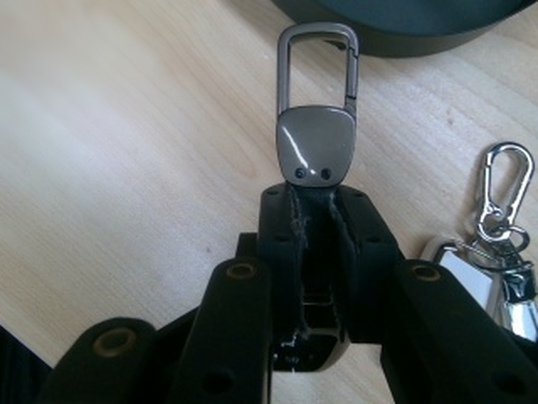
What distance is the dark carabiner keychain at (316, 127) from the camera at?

Approximately 97 millimetres.

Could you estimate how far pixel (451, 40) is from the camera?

Somewhere near 140 millimetres.

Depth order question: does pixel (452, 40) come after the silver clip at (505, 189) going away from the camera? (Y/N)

N

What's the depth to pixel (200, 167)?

Around 167 millimetres.

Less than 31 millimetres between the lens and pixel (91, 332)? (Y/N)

N

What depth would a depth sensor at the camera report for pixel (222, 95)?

Maybe 164 millimetres.

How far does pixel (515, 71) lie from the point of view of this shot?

The depth is 160 millimetres.

